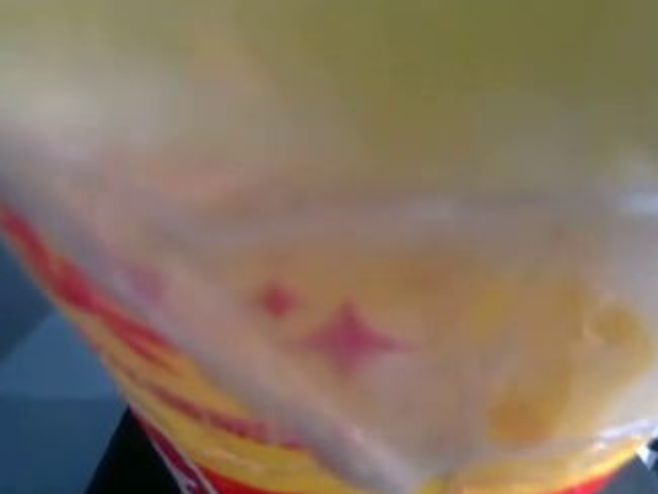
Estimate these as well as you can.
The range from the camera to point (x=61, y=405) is 23.6 centimetres.
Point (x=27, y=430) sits 22.8 centimetres from the camera.
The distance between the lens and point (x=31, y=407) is 23.3 centimetres.
